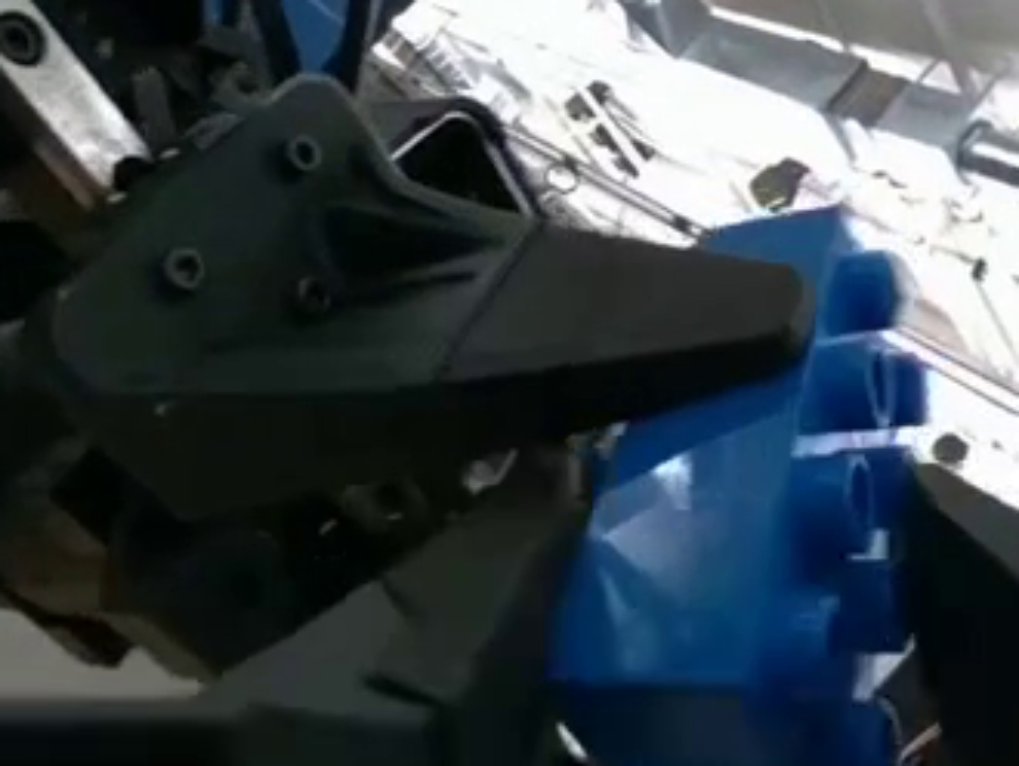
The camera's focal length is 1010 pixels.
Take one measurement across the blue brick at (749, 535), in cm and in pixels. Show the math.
Real span ≈ 2.9 cm
Opposite edges: (591, 523), (893, 546)
Apparent span = sqrt((893 - 591)^2 + (546 - 523)^2) = 303 px
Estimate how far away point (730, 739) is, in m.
0.09
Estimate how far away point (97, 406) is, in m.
0.11
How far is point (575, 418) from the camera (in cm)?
10.6
